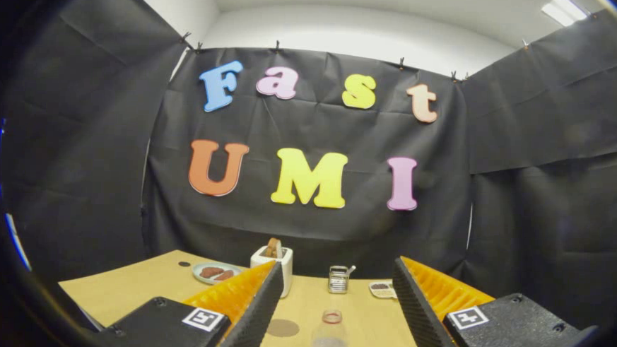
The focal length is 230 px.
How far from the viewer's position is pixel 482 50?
1.50 meters

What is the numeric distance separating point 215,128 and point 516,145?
1.58 m

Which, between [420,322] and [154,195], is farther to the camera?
[154,195]

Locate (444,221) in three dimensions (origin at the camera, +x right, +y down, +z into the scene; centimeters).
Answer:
(67.1, 28.0, 99.3)

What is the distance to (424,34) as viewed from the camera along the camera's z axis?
1537mm

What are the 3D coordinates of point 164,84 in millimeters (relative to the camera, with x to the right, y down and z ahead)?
(-996, -674, 1228)

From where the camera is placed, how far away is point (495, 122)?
895mm

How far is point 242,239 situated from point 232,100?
898 millimetres

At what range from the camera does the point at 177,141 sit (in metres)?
1.21

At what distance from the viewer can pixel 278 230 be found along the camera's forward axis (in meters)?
1.02

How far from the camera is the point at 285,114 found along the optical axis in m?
1.22

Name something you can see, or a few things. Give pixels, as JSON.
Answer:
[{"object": "wooden table", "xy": [119, 295]}]

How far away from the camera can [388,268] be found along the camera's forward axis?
0.96 m

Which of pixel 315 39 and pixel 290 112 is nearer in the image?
pixel 290 112

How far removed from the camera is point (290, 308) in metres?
0.57

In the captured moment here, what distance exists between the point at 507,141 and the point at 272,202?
3.945 ft

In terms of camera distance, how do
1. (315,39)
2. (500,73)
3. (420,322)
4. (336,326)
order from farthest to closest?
(315,39) > (500,73) > (336,326) > (420,322)

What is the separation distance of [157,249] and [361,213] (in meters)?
1.16
